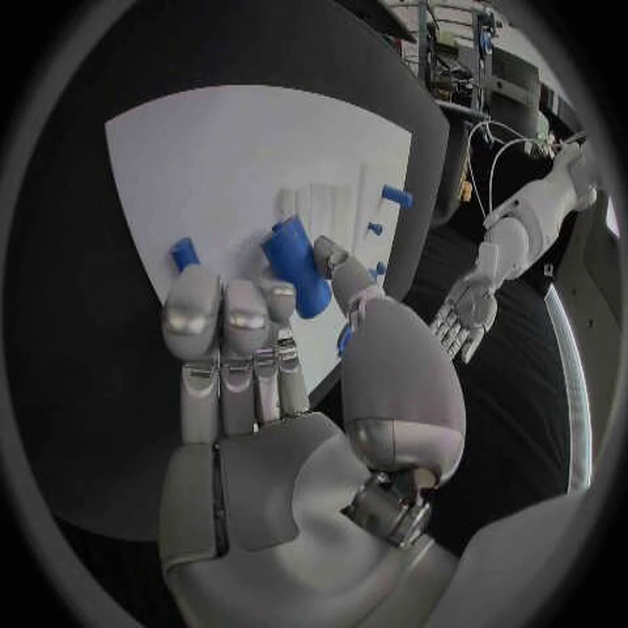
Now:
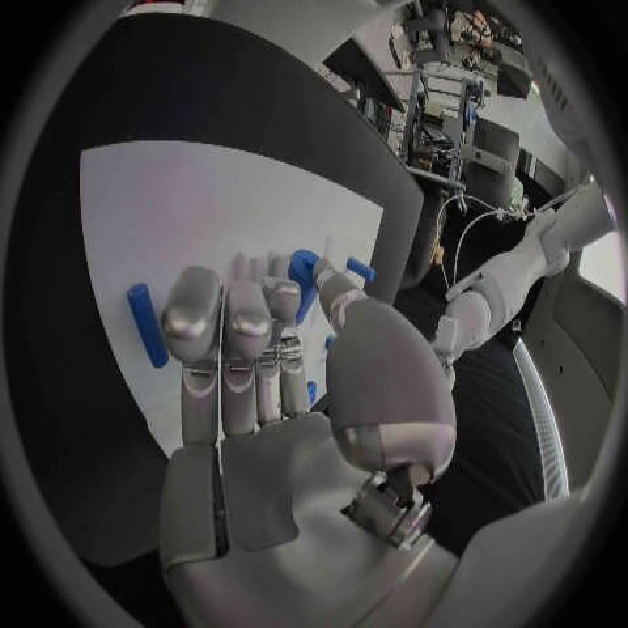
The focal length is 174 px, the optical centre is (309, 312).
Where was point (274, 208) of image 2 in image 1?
[307, 137]
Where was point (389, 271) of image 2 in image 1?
[421, 204]
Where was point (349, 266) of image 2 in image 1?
[385, 195]
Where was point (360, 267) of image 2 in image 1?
[396, 195]
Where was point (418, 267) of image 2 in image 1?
[446, 204]
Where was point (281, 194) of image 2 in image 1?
[313, 122]
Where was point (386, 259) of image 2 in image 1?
[418, 191]
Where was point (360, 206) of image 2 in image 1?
[389, 132]
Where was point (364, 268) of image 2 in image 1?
[400, 195]
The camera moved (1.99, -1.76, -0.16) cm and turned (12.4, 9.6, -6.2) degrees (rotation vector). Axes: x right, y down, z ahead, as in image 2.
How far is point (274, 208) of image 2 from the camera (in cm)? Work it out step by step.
In image 1: (307, 137)
Lens distortion: too large to triangulate
Estimated depth ≈ 14.7 cm
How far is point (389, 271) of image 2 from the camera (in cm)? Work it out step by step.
In image 1: (421, 204)
Lens distortion: too large to triangulate
Estimated depth ≈ 46.3 cm
